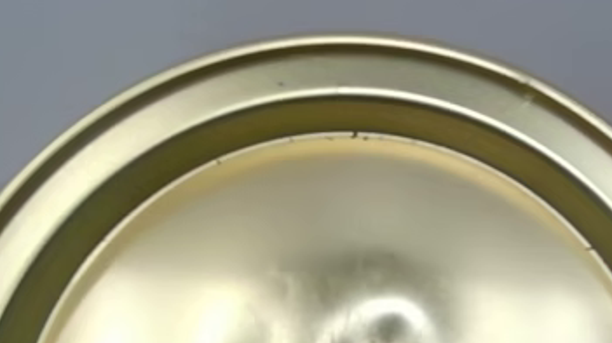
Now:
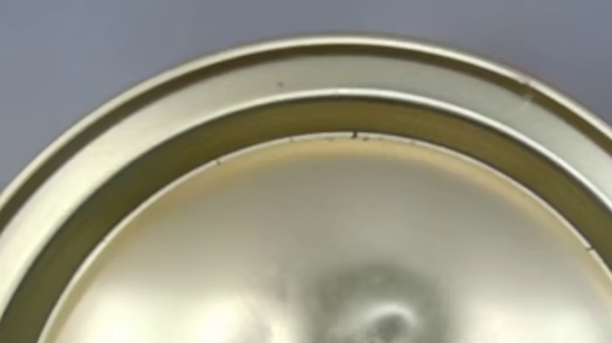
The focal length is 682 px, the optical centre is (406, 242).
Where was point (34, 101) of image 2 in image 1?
hidden
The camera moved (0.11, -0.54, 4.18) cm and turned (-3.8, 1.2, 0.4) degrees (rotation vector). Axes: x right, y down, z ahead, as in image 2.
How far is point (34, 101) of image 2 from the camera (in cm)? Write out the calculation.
Match in image 1: hidden, so can't triangulate
Estimated depth ≈ 22.6 cm
